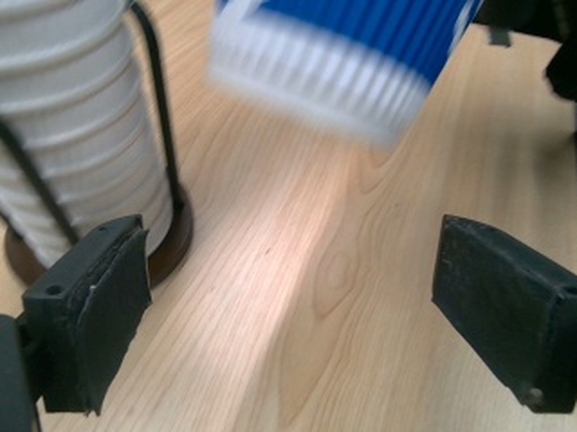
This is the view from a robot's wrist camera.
Prompt: How far is point column 536, row 54 from where the picture was taken?
Response: Approx. 40.5 cm

Prompt: Point column 83, row 382 is how far from the camera?
Response: Approx. 6.4 cm

Prompt: Work out how far point column 538, row 153 is from the camera's viewpoint.
Response: Approx. 30.9 cm

